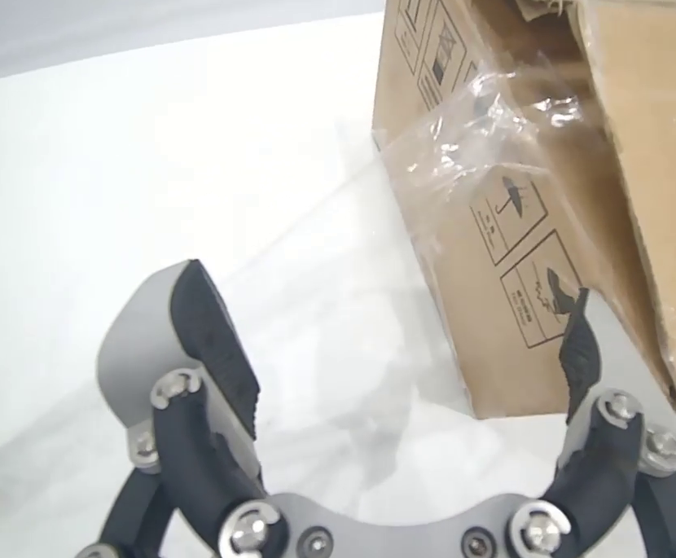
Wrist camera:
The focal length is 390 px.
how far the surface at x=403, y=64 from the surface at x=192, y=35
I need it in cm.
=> 122.3 centimeters
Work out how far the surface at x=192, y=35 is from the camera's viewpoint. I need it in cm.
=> 117.9 centimeters
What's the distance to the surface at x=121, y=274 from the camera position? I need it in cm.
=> 27.6 centimeters
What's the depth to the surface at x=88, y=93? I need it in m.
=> 0.325 meters
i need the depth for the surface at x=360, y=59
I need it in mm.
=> 346 millimeters
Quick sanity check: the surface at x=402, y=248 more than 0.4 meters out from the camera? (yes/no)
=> no
